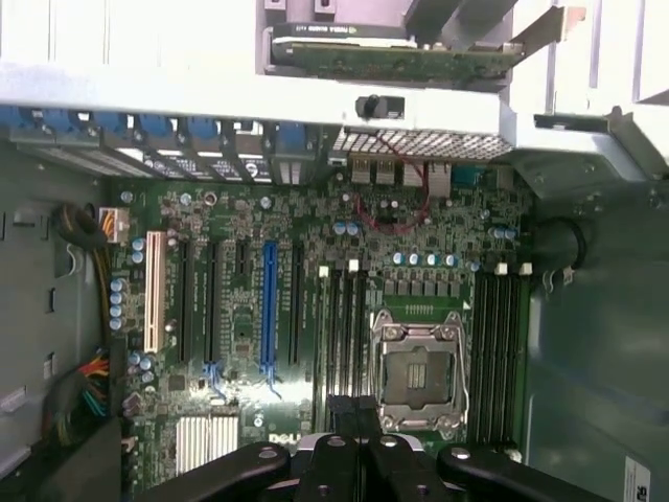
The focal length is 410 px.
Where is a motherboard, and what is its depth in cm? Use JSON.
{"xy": [261, 298], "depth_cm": 31.5}
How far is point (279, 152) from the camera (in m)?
0.204
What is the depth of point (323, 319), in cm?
31.9
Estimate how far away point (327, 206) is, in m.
0.318
